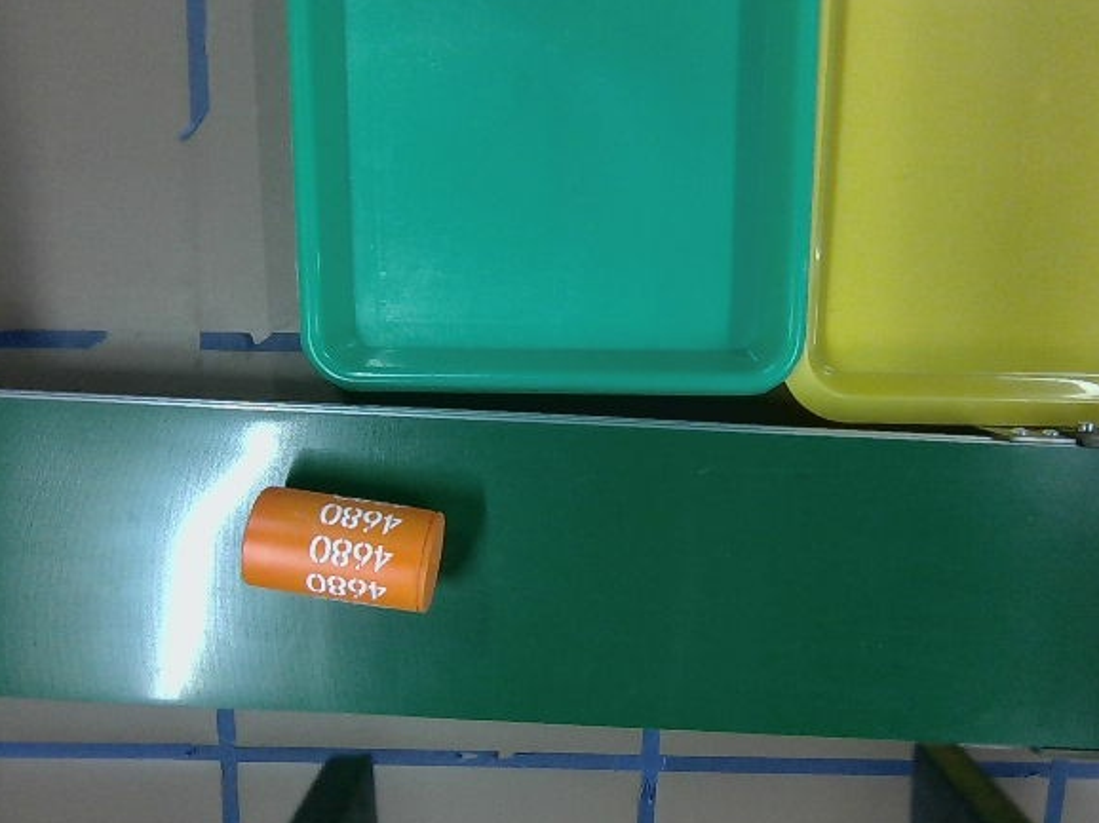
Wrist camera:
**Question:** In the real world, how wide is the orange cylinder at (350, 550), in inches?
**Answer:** 1.8 inches

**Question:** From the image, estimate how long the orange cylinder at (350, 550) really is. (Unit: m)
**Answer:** 0.086 meters

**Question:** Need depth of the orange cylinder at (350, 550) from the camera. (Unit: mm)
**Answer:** 391 millimeters

